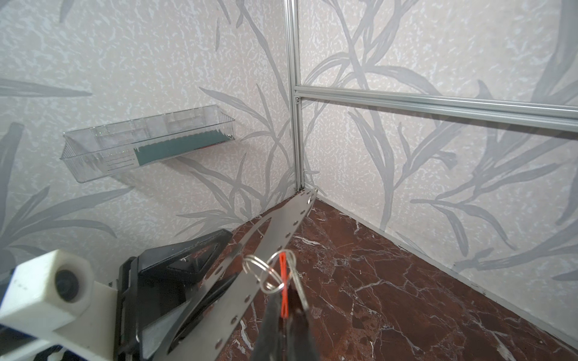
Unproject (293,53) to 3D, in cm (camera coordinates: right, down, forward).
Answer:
(3.9, -41.4, 69.9)

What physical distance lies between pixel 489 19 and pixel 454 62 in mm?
69

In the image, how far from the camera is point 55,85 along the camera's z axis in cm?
41.9

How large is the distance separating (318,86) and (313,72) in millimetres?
52

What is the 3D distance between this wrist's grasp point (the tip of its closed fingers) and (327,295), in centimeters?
48.8

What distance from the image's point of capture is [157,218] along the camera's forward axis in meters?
0.631

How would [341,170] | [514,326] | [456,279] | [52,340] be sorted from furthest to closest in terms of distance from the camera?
1. [341,170]
2. [456,279]
3. [514,326]
4. [52,340]

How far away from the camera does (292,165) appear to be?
905 mm

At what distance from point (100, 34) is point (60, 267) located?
52.8cm

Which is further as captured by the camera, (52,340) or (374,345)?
(374,345)

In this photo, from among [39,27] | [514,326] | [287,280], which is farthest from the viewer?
[514,326]

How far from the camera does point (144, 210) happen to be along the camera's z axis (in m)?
0.604

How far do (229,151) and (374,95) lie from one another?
471 mm

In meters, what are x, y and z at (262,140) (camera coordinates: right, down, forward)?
(-0.071, -0.145, 0.772)

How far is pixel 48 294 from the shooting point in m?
0.105

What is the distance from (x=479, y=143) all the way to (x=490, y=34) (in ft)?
0.608

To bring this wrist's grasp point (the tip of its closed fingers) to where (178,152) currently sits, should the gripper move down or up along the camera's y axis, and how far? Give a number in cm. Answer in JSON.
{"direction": "up", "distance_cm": 11.8}

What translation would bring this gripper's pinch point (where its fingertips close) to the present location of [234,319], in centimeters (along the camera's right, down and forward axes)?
(-3.0, 3.5, 4.1)

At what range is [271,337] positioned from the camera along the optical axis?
65 mm

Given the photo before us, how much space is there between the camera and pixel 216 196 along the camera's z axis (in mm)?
732

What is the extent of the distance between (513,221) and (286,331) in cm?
60.2

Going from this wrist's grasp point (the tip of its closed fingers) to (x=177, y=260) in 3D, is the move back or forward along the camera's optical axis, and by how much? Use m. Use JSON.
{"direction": "forward", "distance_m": 0.104}

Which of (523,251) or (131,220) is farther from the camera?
(131,220)

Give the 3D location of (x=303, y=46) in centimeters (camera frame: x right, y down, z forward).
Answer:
(7.4, -42.5, 68.0)

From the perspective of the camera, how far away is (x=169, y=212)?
25.53 inches

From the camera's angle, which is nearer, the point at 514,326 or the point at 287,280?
the point at 287,280

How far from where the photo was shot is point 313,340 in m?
0.065
